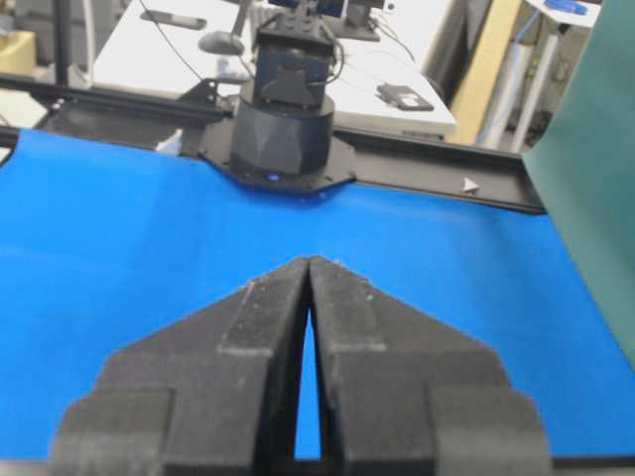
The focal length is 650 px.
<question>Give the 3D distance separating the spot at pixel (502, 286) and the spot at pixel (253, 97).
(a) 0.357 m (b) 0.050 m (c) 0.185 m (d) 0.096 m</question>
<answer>(a) 0.357 m</answer>
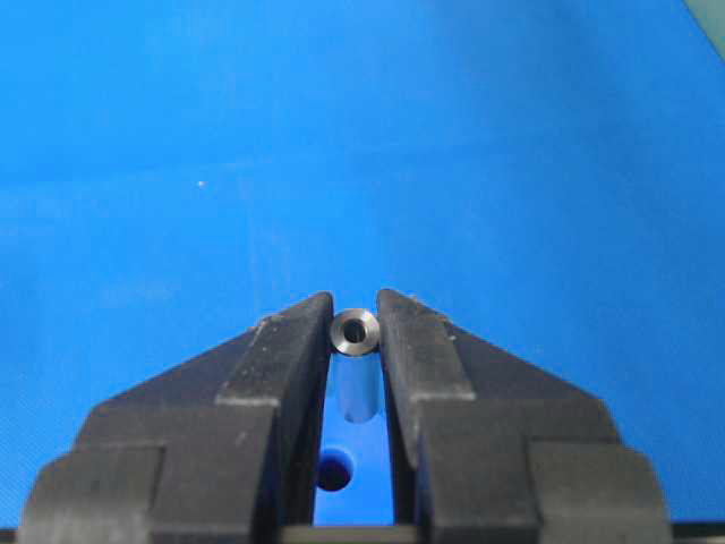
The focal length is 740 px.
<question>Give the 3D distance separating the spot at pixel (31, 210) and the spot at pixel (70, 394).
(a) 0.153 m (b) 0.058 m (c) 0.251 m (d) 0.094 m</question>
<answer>(d) 0.094 m</answer>
